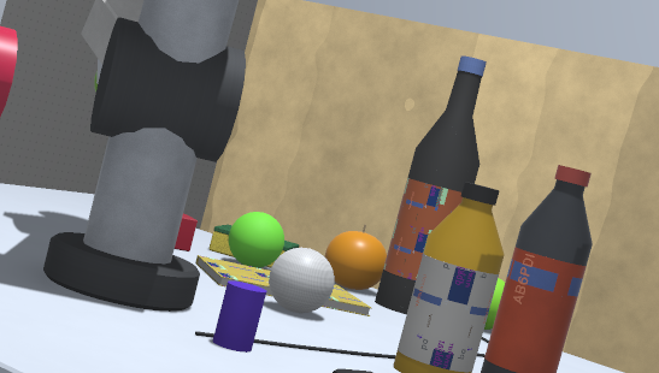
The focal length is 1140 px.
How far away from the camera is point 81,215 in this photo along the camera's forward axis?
141.3 cm

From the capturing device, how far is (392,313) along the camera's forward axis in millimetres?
1281

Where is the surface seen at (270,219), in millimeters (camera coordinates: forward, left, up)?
(1336, 69, -39)

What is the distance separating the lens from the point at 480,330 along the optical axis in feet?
3.133

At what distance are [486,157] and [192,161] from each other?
0.825 metres

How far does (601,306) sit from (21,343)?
1068 mm

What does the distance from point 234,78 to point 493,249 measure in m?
0.257

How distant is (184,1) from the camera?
929 mm

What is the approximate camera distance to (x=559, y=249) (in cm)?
101.1

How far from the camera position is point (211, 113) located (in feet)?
3.099

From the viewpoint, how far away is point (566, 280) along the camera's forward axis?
1015 mm

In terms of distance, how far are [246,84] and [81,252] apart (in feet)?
3.416

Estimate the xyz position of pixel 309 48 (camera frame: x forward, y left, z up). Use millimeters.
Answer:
(1889, 34, 228)

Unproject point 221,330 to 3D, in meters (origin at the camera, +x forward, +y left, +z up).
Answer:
(0.873, 0.083, -0.111)

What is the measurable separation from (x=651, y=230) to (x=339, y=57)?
0.571m

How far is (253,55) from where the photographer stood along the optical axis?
194.2 centimetres

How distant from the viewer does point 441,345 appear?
941 millimetres
